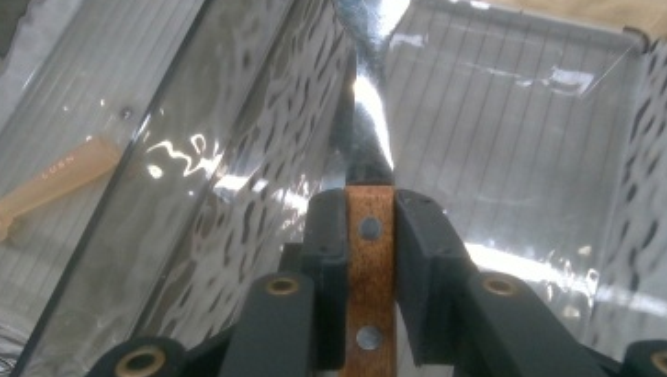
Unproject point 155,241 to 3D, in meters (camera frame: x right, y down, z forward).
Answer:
(-0.075, 0.022, 0.166)

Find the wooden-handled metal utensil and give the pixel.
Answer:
[368, 251]

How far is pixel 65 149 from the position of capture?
229 mm

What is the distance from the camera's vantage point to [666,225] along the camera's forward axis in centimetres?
14.2

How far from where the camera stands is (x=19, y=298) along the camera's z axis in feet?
0.676

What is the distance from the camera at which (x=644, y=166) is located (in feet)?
0.562

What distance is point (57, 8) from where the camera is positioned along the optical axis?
0.253m

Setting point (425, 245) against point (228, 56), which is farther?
point (228, 56)

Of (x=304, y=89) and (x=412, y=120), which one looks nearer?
(x=304, y=89)

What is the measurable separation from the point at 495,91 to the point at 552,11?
5.7cm

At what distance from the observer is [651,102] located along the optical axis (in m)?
0.186

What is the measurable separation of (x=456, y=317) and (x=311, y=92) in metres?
0.142

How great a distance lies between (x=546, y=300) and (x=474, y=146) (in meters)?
0.080

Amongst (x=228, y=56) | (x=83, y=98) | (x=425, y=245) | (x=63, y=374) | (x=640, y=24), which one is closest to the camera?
(x=425, y=245)

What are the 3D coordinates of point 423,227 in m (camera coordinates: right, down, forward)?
(0.018, 0.008, 0.080)

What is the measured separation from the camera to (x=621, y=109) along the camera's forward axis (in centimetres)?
20.1

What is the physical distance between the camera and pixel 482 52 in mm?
220

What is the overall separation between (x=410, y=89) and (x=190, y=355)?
18.5 cm
